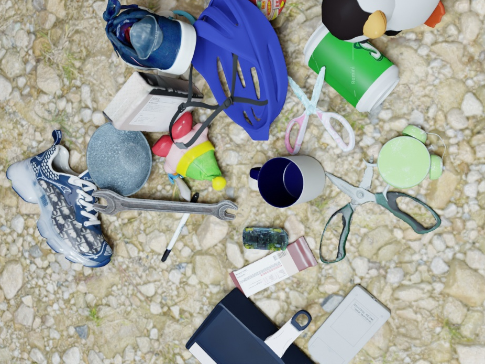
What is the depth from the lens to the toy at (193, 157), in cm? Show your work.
Edges: (164, 134), (220, 190)
True span parallel to the image plane ≈ 13.7 cm
Apparent span = √((220 − 164)² + (190 − 134)²) = 79 px
Focal length ≈ 480 px
Distance from the camera = focal length × true span ÷ apparent span = 480 × 13.7 ÷ 79 = 83.2 cm
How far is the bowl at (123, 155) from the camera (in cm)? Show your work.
Edges: (121, 130), (121, 195)
True span parallel to the image plane ≈ 12.1 cm
Apparent span = 195 − 130 = 65 px
Distance from the camera = focal length × true span ÷ apparent span = 480 × 12.1 ÷ 65 = 89.4 cm
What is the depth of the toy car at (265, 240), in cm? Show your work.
Edges: (242, 237), (288, 240)
True span parallel to the image plane ≈ 8.0 cm
Apparent span = √((288 − 242)² + (240 − 237)²) = 46 px
Distance from the camera = focal length × true span ÷ apparent span = 480 × 8.0 ÷ 46 = 83.5 cm
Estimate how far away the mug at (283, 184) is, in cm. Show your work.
Edges: (249, 176), (325, 176)
True span parallel to the image plane ≈ 12.3 cm
Apparent span = 325 − 249 = 76 px
Distance from the camera = focal length × true span ÷ apparent span = 480 × 12.3 ÷ 76 = 77.7 cm
